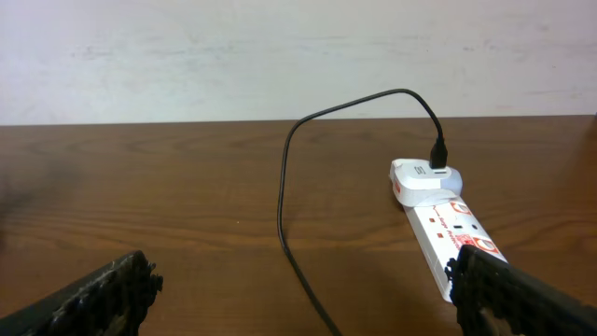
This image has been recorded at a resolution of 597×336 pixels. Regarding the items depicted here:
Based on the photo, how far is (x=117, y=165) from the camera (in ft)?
1.597

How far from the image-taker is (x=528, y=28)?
0.521 metres

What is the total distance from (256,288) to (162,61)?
0.474m

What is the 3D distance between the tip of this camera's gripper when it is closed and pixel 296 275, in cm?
20.6

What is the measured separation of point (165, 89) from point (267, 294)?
478mm

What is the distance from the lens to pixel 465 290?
0.081 m

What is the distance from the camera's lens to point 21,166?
1.645 ft

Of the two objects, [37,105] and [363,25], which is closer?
[363,25]

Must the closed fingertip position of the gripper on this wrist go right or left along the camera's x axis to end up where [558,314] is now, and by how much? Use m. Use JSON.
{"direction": "right", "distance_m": 0.049}

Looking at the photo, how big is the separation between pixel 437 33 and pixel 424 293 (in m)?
0.458

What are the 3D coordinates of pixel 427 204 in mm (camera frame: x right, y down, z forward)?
(145, 42, 331)

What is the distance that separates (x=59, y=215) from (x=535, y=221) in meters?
0.576

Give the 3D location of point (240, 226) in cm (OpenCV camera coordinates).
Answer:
(-6.4, 6.9, 35.1)

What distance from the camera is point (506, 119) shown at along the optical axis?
1.821 feet

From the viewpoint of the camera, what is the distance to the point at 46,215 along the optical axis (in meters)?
0.388

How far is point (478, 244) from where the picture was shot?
0.280 metres

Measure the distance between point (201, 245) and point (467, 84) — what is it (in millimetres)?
553

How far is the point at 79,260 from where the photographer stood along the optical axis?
31.9 cm

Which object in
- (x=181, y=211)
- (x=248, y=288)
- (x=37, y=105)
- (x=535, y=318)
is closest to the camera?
(x=535, y=318)

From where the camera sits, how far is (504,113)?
23.78 inches

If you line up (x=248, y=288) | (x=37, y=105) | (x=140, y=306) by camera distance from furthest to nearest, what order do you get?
(x=37, y=105) → (x=248, y=288) → (x=140, y=306)

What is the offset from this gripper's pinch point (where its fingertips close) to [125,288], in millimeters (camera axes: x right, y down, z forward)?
(-47, -1, -12)

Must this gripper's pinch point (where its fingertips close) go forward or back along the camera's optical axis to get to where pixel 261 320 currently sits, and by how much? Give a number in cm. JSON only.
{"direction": "forward", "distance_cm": 15.7}

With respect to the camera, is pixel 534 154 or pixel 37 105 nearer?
pixel 534 154

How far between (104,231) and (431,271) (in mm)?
363

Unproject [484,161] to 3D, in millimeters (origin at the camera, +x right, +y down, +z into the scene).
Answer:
(276, -7, 440)

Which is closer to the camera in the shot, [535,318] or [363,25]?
[535,318]
